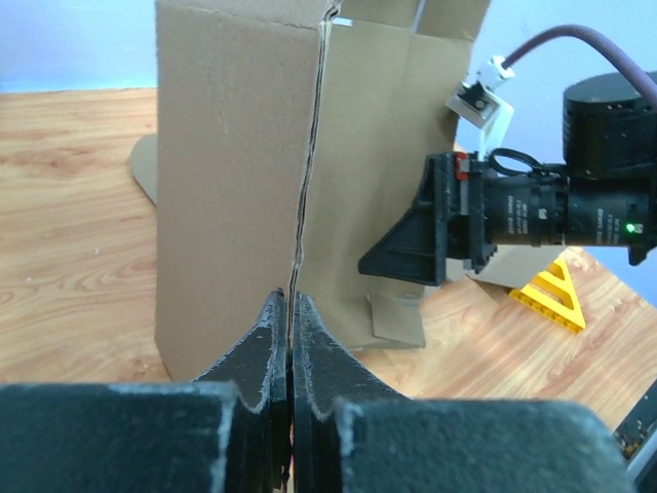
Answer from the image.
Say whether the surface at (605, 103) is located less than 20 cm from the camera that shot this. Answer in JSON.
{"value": false}
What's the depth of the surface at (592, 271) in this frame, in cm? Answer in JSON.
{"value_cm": 70.2}
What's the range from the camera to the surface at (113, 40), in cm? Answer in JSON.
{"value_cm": 58.6}
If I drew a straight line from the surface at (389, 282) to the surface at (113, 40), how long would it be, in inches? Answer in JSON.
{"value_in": 19.5}
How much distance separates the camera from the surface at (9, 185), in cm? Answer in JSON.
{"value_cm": 43.5}
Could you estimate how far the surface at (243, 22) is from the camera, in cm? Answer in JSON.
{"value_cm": 13.8}
